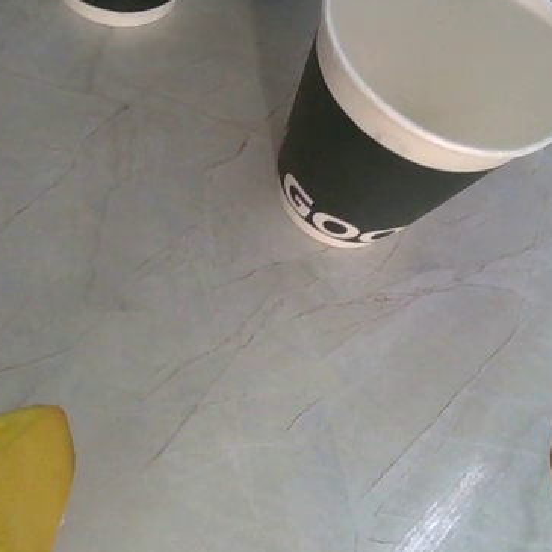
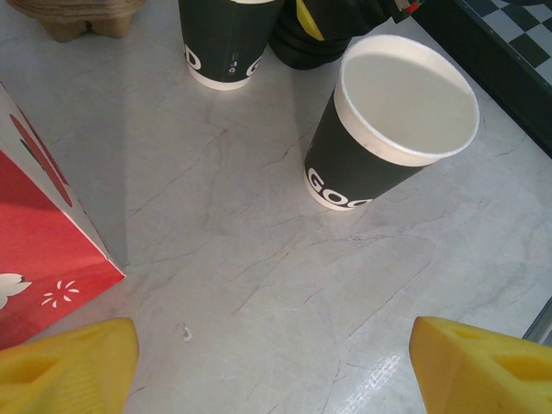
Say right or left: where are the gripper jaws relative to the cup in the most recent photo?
Left.
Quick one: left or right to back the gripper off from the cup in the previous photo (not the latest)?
Left.
